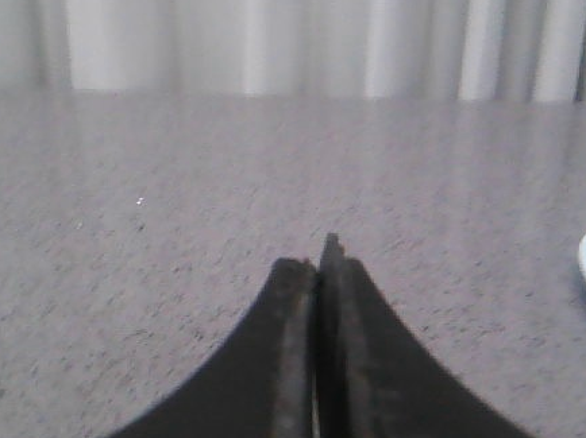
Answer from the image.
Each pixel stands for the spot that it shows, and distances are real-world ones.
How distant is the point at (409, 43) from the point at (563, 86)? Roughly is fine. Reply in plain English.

Straight-line distance, the point at (563, 86) to the point at (409, 43): 19 cm.

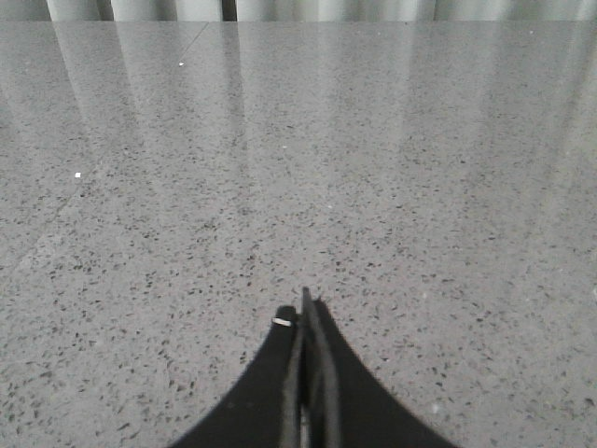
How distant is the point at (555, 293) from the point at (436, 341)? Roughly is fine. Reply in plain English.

Straight-line distance, the point at (436, 341) to the point at (555, 293): 6 cm.

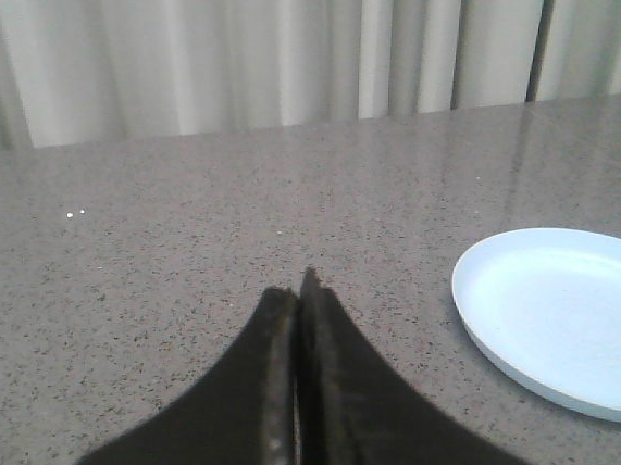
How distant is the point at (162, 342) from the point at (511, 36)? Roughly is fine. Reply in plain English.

Straight-line distance, the point at (511, 36) to the point at (162, 342): 61 cm.

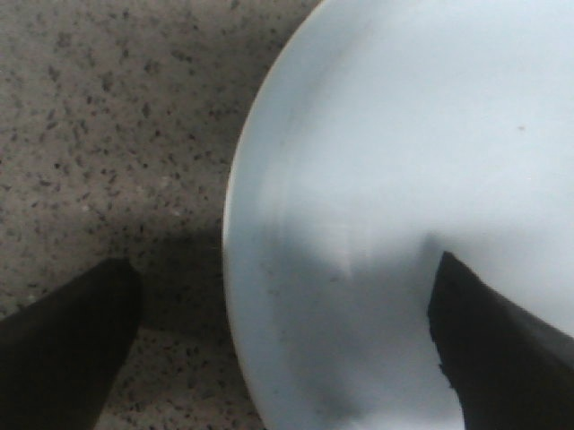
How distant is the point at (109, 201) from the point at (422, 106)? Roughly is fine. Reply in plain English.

Straight-line distance, the point at (422, 106) to the point at (109, 201): 10 cm.

